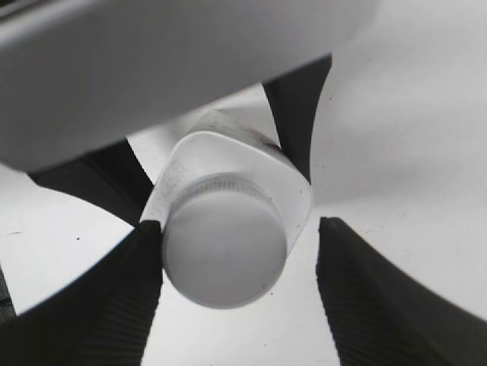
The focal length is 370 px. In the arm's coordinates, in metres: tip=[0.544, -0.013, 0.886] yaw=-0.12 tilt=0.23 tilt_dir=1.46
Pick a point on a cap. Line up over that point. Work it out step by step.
Cap: at (224, 240)
Going straight down, the gripper lands at: (241, 247)
Offset right in the image ~ -0.006 m
Offset up in the image ~ 0.005 m
Image right, in the arm's axes = (cos(yaw), sin(yaw)) = (cos(-0.12), sin(-0.12)) = (0.993, -0.120)
Image up, in the arm's axes = (-sin(yaw), cos(yaw)) = (0.120, 0.993)
Move = offset right * image right + offset up * image up = -0.006 * (0.993, -0.120) + 0.005 * (0.120, 0.993) = (-0.005, 0.006) m
Target = tip + move = (0.544, -0.013) + (-0.005, 0.006) = (0.539, -0.007) m
Distance to move = sqrt((-0.005)**2 + 0.006**2) = 0.008 m
Lined up to begin with (within 0.02 m)? 0.008 < 0.02, so yes
